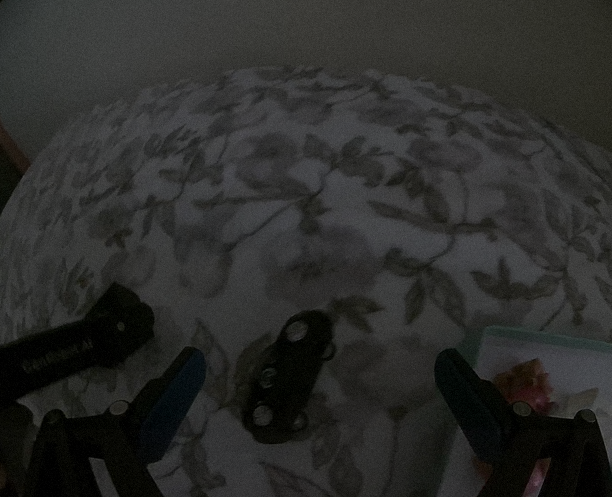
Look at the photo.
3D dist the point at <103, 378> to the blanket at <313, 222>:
20 centimeters
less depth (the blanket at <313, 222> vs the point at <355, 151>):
the blanket at <313, 222>
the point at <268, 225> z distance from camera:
19 centimeters
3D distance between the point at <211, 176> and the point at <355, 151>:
12 centimeters
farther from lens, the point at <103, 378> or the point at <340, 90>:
the point at <340, 90>
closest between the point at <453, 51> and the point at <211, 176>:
the point at <211, 176>
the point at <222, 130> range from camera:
27 centimeters
